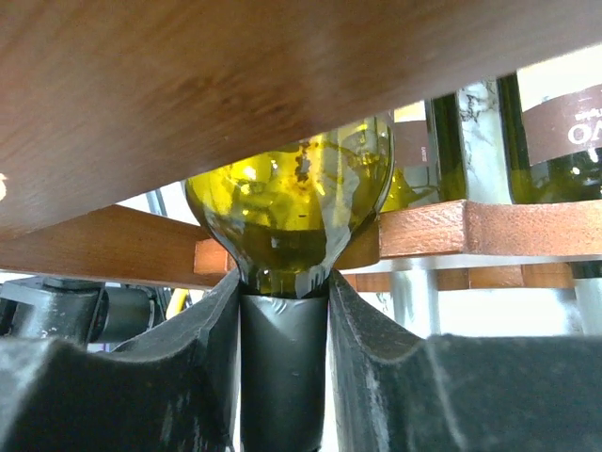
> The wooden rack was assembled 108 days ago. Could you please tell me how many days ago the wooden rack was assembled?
It was assembled 108 days ago.
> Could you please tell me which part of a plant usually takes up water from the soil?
The roots
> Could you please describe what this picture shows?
A dark gripper is around the neck of an upside-down green glass bottle with a dark neck, beside a wooden rack that holds other bottles.
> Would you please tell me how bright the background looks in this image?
The background is very bright and looks washed out in places.
> Say how far point (584, 249) is from the wine rack at (489, 226).
Roughly 2.5 cm
